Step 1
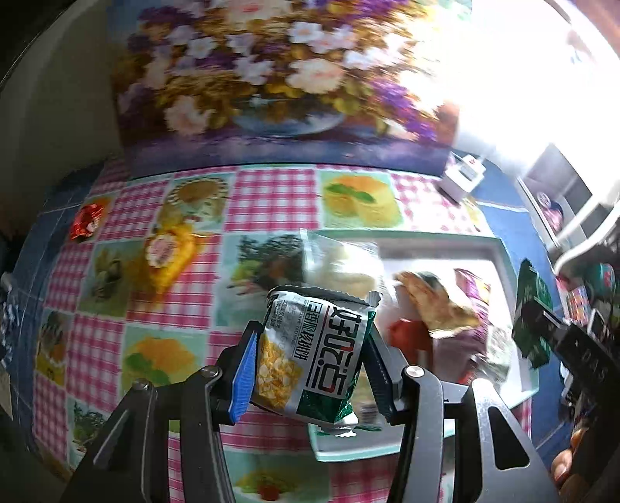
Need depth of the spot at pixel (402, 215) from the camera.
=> 313 millimeters.
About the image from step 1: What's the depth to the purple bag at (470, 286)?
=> 222 millimeters.
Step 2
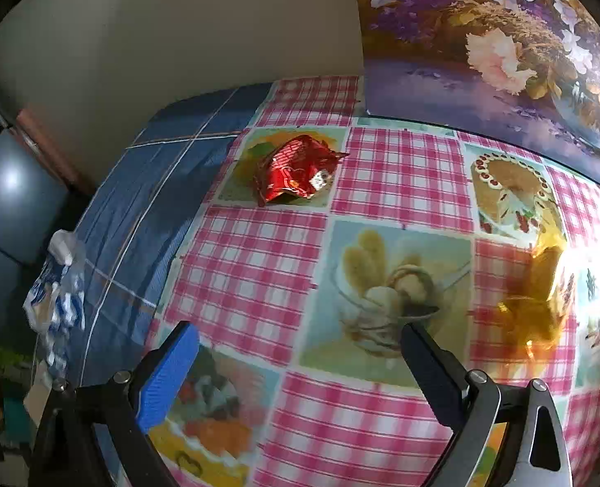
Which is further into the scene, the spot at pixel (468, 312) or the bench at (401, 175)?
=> The bench at (401, 175).
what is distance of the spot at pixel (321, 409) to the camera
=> 138 millimeters.
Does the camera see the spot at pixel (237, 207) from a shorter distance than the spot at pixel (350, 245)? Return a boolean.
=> False
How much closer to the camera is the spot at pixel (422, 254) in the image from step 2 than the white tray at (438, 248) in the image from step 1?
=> 108 millimeters.
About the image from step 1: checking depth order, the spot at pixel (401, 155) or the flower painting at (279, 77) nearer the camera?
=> The flower painting at (279, 77).
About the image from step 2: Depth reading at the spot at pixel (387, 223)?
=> 191 millimeters.
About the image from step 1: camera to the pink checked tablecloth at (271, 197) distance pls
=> 318 millimeters.
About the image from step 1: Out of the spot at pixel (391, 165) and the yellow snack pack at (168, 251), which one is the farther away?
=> The spot at pixel (391, 165).
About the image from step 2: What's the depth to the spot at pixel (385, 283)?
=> 170 millimeters.
